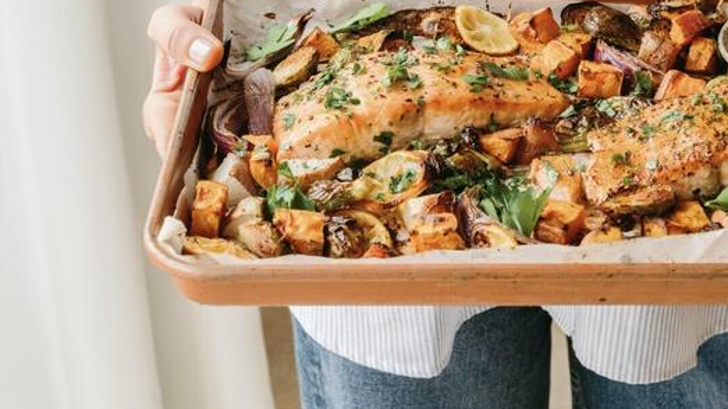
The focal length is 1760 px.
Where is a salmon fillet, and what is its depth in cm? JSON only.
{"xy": [407, 103], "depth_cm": 93.9}
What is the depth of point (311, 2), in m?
1.001
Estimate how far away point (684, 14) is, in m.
0.992
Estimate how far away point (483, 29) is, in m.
1.005
